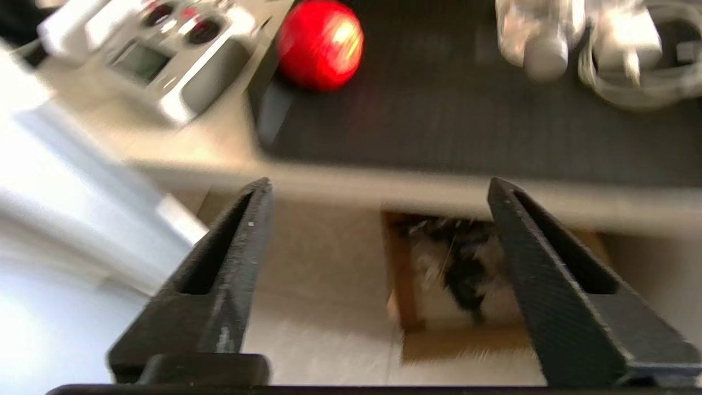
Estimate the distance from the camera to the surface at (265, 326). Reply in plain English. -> I'd say 1.134 m.
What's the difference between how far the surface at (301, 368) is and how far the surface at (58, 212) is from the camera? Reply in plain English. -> 0.802 m, approximately.
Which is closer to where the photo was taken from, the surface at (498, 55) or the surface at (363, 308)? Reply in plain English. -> That would be the surface at (498, 55).
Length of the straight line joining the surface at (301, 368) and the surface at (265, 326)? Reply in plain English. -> Roughly 0.182 m.
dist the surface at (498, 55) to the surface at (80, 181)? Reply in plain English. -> 0.382 m or so.
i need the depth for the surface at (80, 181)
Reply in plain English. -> I'd estimate 0.254 m.
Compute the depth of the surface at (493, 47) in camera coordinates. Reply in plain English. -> Depth: 0.361 m.
